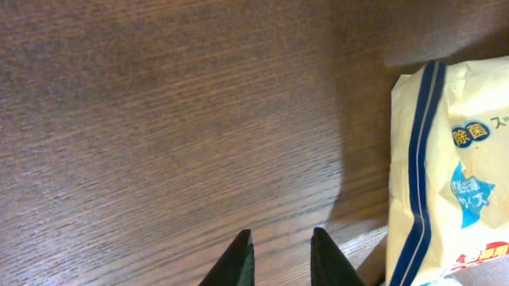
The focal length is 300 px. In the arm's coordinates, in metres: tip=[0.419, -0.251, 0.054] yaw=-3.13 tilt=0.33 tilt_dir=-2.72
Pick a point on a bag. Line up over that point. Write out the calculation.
Bag: pixel (484, 132)
Spot straight below the gripper: (247, 168)
Error right in the picture ≈ 0.122 m
Error up in the picture ≈ 0.017 m
Picture right, in the arm's axes = (cos(yaw), sin(yaw)) = (cos(-3.13), sin(-3.13)) = (-1.000, -0.012)
Picture up, in the arm's axes = (-sin(yaw), cos(yaw)) = (0.012, -1.000)
Move = error right * picture right + error up * picture up = 0.122 * (-1.000, -0.012) + 0.017 * (0.012, -1.000) = (-0.122, -0.018) m
Goal = tip + move = (0.419, -0.251) + (-0.122, -0.018) = (0.297, -0.269) m
Length of the move = sqrt((-0.122)^2 + (-0.018)^2) = 0.123 m
Lined up before the move (within 0.02 m)? 0.123 >= 0.02, so no
